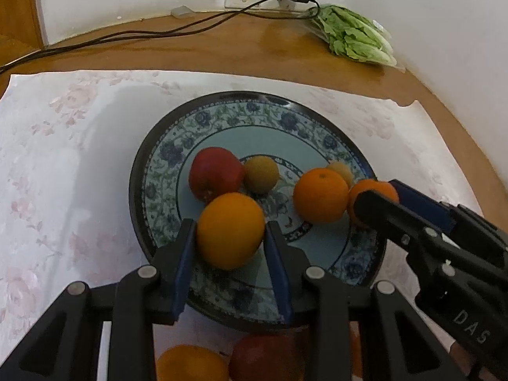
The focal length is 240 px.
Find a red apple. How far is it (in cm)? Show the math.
Pixel: (217, 174)
Edge pixels: (189, 182), (240, 162)
Apparent span = sqrt((240 - 189)^2 + (182 - 162)^2) = 55 px
Physical span ≈ 3.1 cm
Distance = focal length * physical span / apparent span = 240 * 3.1 / 55 = 13.5 cm
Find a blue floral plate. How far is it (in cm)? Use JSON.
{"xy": [250, 124], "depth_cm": 18.9}
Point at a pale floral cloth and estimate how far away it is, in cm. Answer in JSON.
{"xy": [37, 214], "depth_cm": 11.8}
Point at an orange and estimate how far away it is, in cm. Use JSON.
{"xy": [319, 195], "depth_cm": 12.7}
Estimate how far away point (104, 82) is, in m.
0.210
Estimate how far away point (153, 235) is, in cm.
11.6
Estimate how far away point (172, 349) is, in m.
0.081
